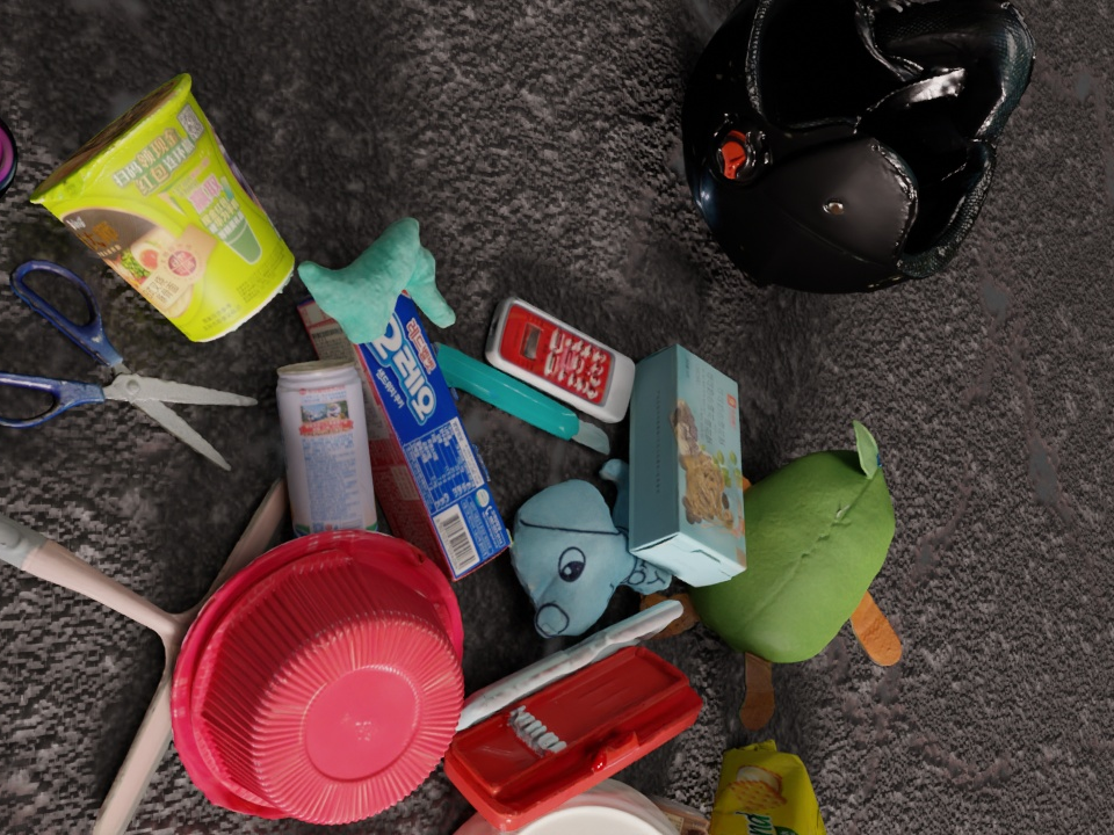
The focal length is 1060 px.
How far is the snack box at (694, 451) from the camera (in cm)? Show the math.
Edges: (678, 346), (688, 585)
True size across the line of sight ≈ 18.3 cm
Size in the image = √((688 − 678)² + (585 − 346)²) = 239 px
Depth = focal length × true size / size in the image = 1060 × 18.3 / 239 = 81.2 cm
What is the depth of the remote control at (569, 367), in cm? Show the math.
Edges: (491, 324), (630, 396)
True size across the line of sight ≈ 11.8 cm
Size in the image = √((630 − 491)² + (396 − 324)²) = 157 px
Depth = focal length × true size / size in the image = 1060 × 11.8 / 157 = 79.7 cm
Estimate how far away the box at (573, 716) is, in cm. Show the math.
Edges: (452, 784), (680, 670)
True size across the line of sight ≈ 17.6 cm
Size in the image = √((680 − 452)² + (784 − 670)²) = 255 px
Depth = focal length × true size / size in the image = 1060 × 17.6 / 255 = 73.2 cm
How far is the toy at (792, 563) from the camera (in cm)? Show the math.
Edges: (655, 638), (895, 516)
True size across the line of sight ≈ 21.5 cm
Size in the image = √((895 − 655)² + (638 − 516)²) = 269 px
Depth = focal length × true size / size in the image = 1060 × 21.5 / 269 = 84.7 cm
